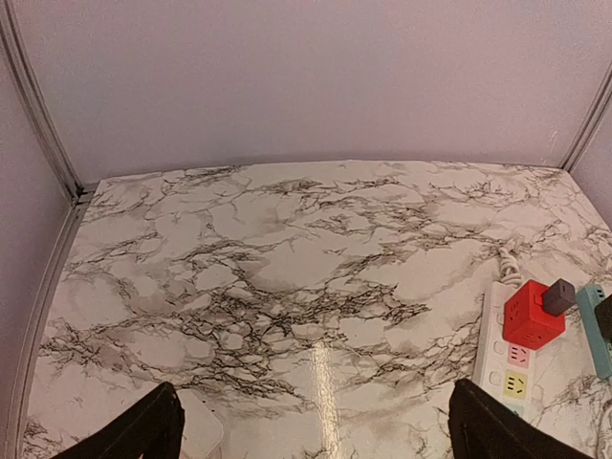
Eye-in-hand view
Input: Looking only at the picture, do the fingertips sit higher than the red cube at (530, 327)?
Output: No.
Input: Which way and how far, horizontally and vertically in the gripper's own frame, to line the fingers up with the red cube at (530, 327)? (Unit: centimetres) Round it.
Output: The alignment correction needed for the red cube at (530, 327) in gripper coordinates is 25 cm to the right and 14 cm down.
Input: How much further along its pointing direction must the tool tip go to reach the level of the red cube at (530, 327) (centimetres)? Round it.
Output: Along the tool axis, the red cube at (530, 327) sits beyond the tool tip by 17 cm.
